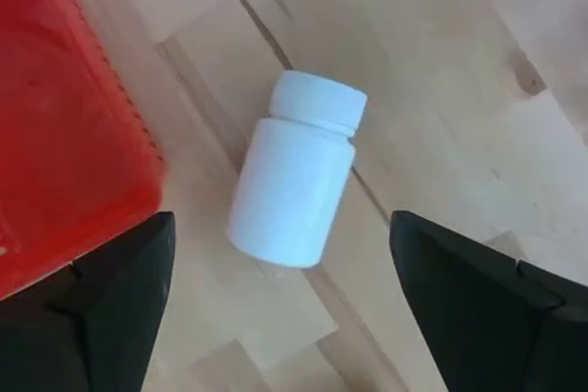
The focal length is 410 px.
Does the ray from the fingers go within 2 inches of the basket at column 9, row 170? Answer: No
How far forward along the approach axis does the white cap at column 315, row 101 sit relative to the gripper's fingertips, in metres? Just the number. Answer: 0.047
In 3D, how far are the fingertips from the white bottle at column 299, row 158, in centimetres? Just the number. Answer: 4.2
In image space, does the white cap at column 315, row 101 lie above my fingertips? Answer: Yes
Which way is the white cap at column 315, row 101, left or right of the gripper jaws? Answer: right
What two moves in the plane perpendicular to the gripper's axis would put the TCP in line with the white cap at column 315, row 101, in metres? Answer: 0.011 to the right, 0.025 up
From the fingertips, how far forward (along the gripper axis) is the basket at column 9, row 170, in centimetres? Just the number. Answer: 9.0
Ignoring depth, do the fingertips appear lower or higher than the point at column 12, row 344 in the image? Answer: Higher
